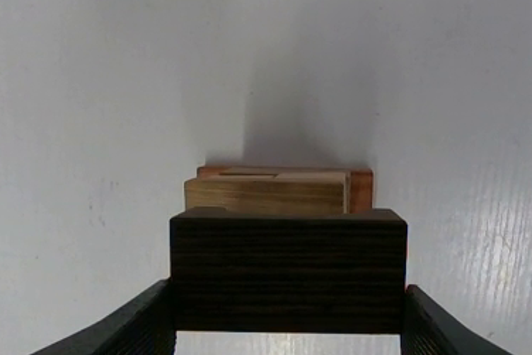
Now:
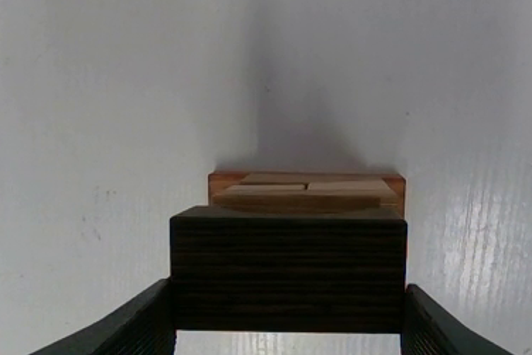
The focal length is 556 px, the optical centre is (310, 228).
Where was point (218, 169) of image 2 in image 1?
[207, 163]
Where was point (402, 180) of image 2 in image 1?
[370, 174]
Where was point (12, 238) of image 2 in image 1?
[28, 223]
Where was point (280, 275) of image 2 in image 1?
moved
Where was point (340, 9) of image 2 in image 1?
[315, 20]
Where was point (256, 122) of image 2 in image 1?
[242, 121]
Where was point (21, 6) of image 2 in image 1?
[39, 20]
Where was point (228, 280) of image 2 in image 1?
moved
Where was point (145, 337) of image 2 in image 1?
on the gripper
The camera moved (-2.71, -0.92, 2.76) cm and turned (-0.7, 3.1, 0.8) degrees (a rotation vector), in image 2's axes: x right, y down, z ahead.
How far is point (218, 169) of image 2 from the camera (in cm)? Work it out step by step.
In image 1: (207, 163)
Lens distortion: small
Corrected for the turn = (207, 163) rotated by (0.7, -3.1, -0.8) degrees = (174, 157)
Shift in x = 174 - 218 = -44 px
Pixels from centre = 174 - 310 = -136 px
Depth = (focal length × move right - pixels from centre × move ahead) / shift = (556 × (-2.71) - (-136) × 2.76) / (-44) = (-1506.76 - (-375.36)) / (-44) = -1131.4 / (-44) = 25.7 cm
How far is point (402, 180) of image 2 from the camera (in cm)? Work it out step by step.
In image 1: (370, 174)
Lens distortion: small
Corrected for the turn = (370, 174) rotated by (0.7, -3.1, -0.8) degrees = (339, 167)
Shift in x = 339 - 402 = -63 px
Pixels from centre = 339 - 310 = 29 px
Depth = (focal length × move right - pixels from centre × move ahead) / shift = (556 × (-2.71) - 29 × 2.76) / (-63) = (-1506.76 - 80.04) / (-63) = -1586.8 / (-63) = 25.2 cm
